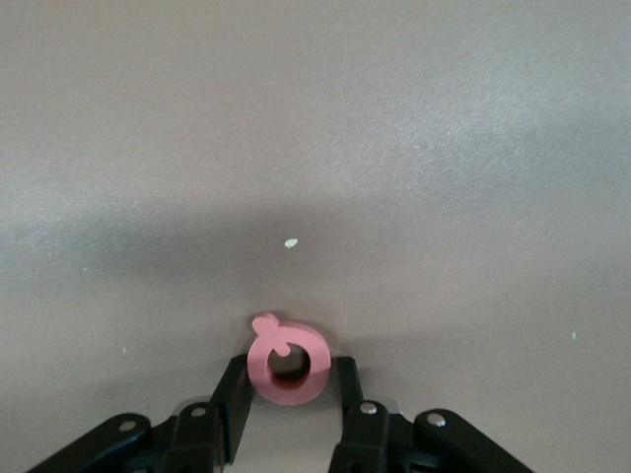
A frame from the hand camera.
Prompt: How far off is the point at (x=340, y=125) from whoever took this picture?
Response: 14.4 cm or so.

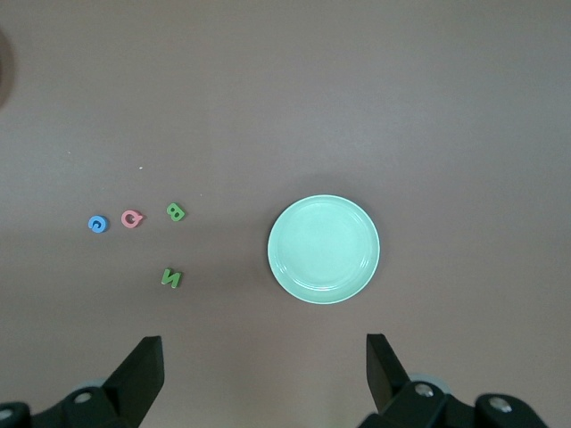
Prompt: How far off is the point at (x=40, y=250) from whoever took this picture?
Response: 64.7 cm or so.

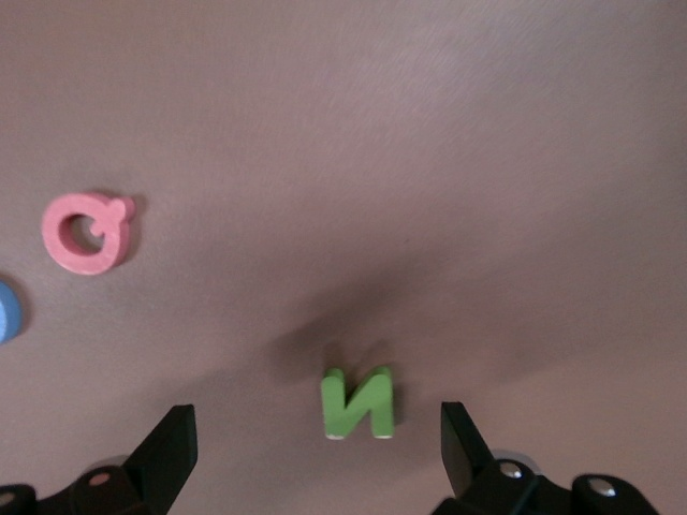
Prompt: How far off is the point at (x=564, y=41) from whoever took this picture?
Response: 14.7 cm or so.

